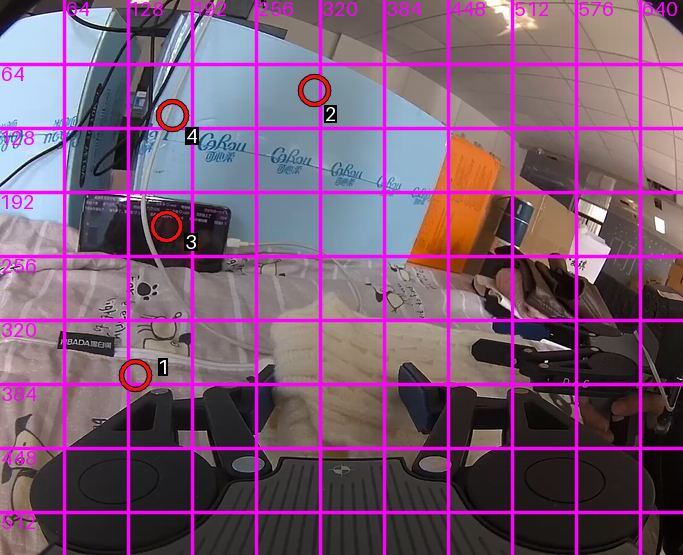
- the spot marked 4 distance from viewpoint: 23.7 cm
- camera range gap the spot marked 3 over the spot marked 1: 11.3 cm
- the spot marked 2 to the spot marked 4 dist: 16.2 cm
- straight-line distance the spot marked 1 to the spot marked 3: 16.8 cm
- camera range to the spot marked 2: 31.1 cm
